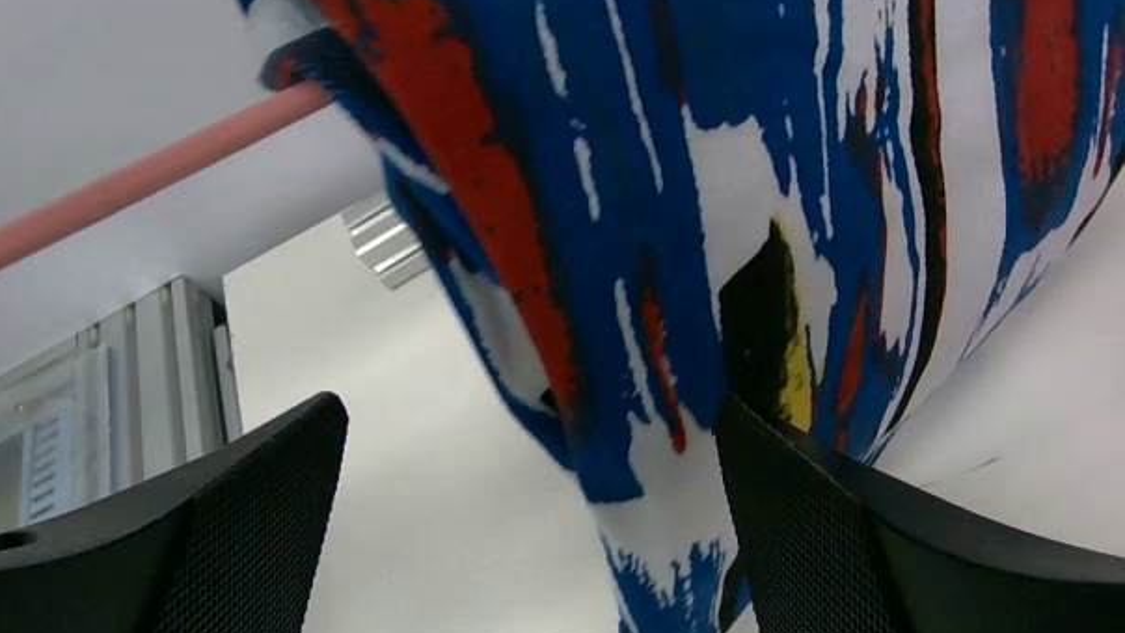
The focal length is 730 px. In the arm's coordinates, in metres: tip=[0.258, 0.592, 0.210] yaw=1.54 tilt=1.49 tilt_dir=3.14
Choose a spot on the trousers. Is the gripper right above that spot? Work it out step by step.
Trousers: at (772, 149)
Going straight down, the gripper lands at: (531, 404)
Error right in the image ≈ 0.056 m
Error up in the image ≈ 0.042 m
Image right, in the arm's axes = (cos(yaw), sin(yaw)) = (cos(1.54), sin(1.54)) = (0.031, 1.000)
Image up, in the arm's axes = (-sin(yaw), cos(yaw)) = (-1.000, 0.031)
Move = error right × image right + error up × image up = 0.056 × (0.031, 1.000) + 0.042 × (-1.000, 0.031) = (-0.040, 0.057) m
Goal = tip + move = (0.258, 0.592) + (-0.040, 0.057) = (0.218, 0.649) m
Distance to move = √((-0.040)² + 0.057²) = 0.070 m
Lined up (within 0.02 m)? 0.070 ≥ 0.02, so no
